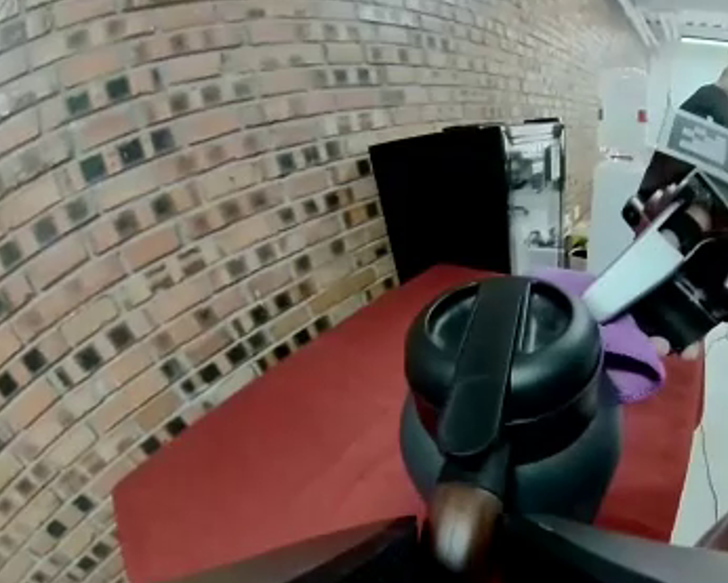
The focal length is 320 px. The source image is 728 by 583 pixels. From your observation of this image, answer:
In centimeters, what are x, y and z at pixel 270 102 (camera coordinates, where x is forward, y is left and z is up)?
(71.3, 22.8, 42.9)

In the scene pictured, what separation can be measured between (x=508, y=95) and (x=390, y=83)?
0.725 metres

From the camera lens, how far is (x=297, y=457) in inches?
14.34

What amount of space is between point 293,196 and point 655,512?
0.876 metres

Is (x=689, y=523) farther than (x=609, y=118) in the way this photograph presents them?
No

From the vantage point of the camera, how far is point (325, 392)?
460 mm

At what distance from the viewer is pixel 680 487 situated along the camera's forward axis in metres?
0.159

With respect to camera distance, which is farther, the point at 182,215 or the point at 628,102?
the point at 628,102

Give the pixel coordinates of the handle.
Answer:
(476, 390)

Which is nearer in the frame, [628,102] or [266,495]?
[266,495]

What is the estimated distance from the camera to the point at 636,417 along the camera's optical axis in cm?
24.5

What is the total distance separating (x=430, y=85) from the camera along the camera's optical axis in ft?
3.229

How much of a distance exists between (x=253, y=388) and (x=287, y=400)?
91mm

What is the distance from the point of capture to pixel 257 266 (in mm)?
775

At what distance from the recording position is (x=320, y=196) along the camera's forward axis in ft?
2.765

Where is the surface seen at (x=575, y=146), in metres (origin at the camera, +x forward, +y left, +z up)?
(1.903, -1.432, 1.129)

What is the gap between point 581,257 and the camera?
1.595 m

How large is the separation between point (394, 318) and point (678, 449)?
0.491m
